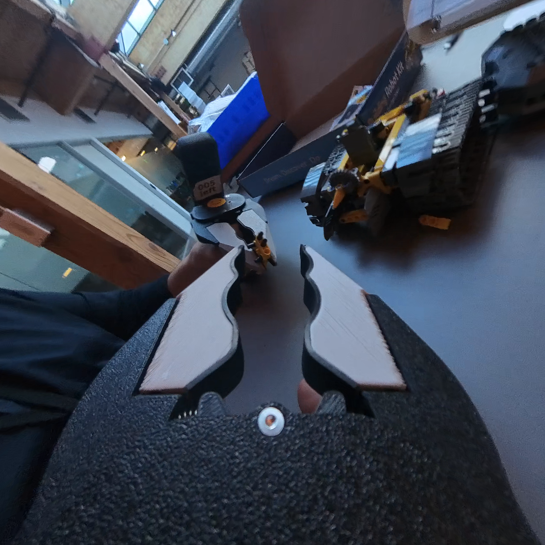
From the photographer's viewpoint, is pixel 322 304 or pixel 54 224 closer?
pixel 322 304

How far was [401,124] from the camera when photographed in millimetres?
211

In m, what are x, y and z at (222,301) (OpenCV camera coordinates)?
(-0.019, 0.011, 0.091)

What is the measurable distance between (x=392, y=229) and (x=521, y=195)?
8.8cm

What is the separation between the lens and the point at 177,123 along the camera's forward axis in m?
4.79

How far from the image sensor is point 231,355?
71 millimetres

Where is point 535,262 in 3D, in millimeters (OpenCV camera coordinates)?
(156, -6, 139)

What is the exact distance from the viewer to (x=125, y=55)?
487.9 centimetres

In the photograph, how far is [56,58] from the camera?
3663mm

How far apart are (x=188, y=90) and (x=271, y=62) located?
4.82 m

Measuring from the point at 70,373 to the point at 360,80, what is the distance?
68.8 centimetres

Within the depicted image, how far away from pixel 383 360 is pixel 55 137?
5214 millimetres

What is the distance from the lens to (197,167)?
11.28 inches

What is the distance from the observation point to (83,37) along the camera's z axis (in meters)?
3.65

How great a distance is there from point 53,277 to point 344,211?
3.40 meters

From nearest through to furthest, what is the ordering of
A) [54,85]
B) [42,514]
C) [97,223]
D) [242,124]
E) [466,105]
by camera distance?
1. [42,514]
2. [466,105]
3. [242,124]
4. [97,223]
5. [54,85]

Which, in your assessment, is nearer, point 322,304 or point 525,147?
point 322,304

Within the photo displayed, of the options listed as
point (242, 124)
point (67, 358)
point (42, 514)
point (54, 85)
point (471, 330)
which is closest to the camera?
point (42, 514)

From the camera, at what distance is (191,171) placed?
28.6 centimetres

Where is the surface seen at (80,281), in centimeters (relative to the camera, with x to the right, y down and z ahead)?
(-224.5, 11.3, 275.1)

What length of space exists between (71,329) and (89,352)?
0.179 ft

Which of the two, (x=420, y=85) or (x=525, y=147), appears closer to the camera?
(x=525, y=147)

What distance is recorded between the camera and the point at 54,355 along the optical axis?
32.3cm
